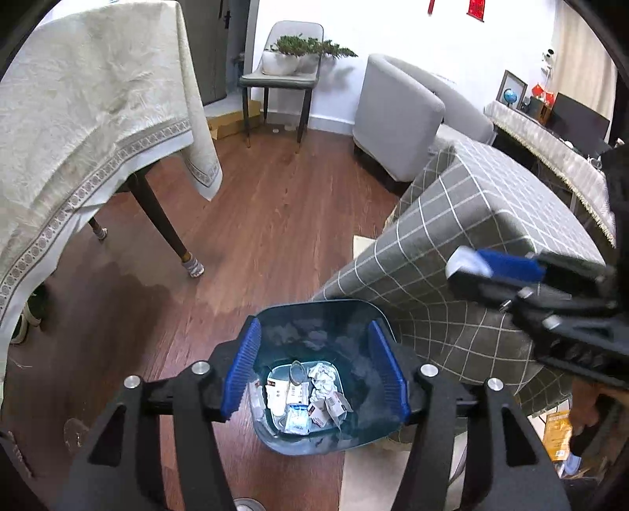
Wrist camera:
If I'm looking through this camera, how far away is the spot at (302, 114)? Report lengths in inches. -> Its depth is about 44.3 in.
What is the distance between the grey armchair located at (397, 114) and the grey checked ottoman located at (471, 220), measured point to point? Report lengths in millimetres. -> roughly 925 mm
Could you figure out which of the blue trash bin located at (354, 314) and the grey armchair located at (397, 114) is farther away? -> I think the grey armchair.
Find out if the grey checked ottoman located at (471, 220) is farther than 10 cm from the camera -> Yep.
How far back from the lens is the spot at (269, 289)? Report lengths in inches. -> Depth: 27.9 in.
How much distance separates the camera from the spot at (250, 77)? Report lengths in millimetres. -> 968 mm, roughly.
